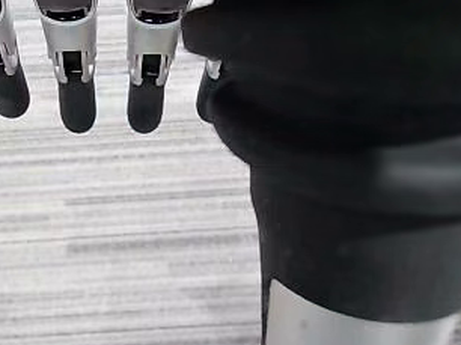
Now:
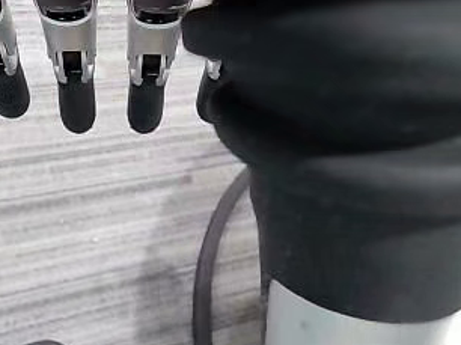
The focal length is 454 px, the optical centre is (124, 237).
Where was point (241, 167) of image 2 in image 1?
hidden
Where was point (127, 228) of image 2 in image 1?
hidden
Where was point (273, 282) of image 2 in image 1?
on the gripper
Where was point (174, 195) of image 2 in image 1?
hidden
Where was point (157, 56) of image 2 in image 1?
on the gripper
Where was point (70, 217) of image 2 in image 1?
[238, 256]
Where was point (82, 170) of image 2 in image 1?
hidden
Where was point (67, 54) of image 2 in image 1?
on the gripper
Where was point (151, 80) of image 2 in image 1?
on the gripper
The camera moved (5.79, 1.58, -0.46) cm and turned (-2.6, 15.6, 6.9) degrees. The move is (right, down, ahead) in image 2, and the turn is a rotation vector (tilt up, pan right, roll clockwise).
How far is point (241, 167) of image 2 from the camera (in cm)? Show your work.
In image 1: hidden, so can't triangulate
Depth by eye ≈ 68.9 cm
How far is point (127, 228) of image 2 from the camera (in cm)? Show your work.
In image 1: hidden, so can't triangulate
Depth by eye ≈ 62.4 cm
